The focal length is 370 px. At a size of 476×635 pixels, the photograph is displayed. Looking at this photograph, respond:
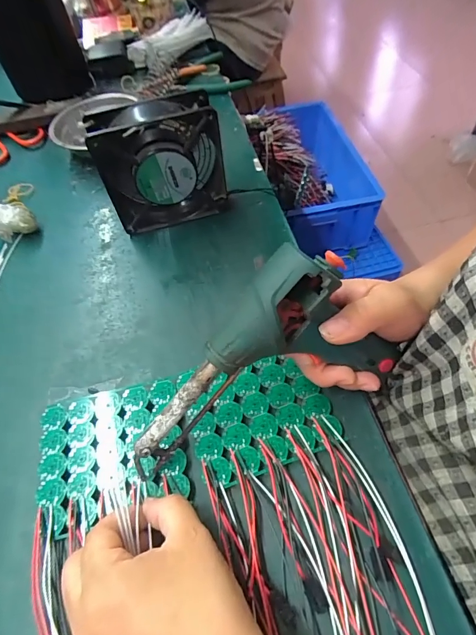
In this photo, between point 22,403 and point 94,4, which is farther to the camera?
point 94,4

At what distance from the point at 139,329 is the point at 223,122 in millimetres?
340

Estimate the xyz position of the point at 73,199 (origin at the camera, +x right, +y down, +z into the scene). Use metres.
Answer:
(-0.211, -0.151, 0.468)

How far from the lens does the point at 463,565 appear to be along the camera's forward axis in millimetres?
238

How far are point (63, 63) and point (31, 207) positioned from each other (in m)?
0.381

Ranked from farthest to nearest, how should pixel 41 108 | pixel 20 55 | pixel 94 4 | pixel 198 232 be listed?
pixel 94 4 → pixel 20 55 → pixel 41 108 → pixel 198 232

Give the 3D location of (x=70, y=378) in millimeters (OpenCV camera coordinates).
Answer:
(-146, 54, 320)

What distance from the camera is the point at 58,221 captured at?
1.457 ft

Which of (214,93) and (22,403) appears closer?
(22,403)

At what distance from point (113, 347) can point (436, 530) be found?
0.945ft

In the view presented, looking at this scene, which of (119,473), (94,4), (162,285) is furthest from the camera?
(94,4)

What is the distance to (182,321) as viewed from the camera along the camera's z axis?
0.347 m

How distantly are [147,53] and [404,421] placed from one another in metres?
0.698

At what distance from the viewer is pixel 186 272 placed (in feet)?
1.243

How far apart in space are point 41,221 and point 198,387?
34.2cm

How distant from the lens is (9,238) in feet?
1.348

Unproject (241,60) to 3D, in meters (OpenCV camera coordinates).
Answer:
(0.010, -0.815, 1.158)

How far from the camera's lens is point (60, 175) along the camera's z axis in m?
0.501

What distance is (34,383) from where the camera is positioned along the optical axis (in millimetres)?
318

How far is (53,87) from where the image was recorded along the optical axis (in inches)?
28.38

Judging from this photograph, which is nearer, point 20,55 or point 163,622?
point 163,622

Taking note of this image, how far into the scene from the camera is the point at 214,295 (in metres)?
0.359

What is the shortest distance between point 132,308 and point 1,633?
0.246 m
